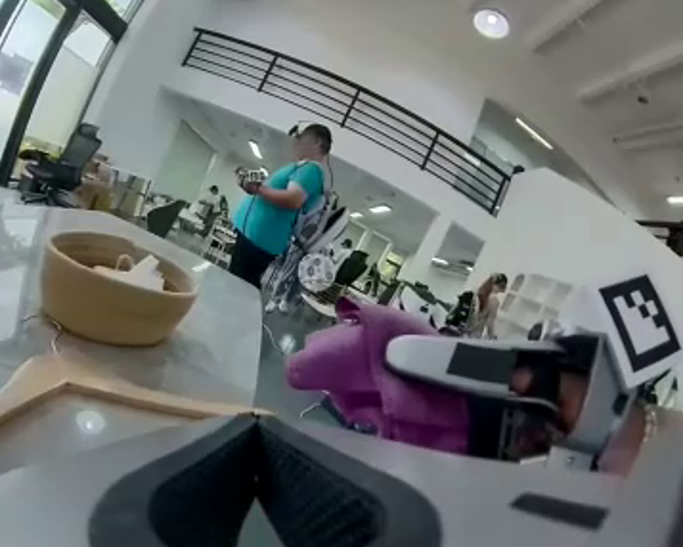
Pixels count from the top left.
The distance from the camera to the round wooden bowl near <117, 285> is 0.25 metres.
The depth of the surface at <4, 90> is 1.39 metres.
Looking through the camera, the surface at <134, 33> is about 2.70 metres away.
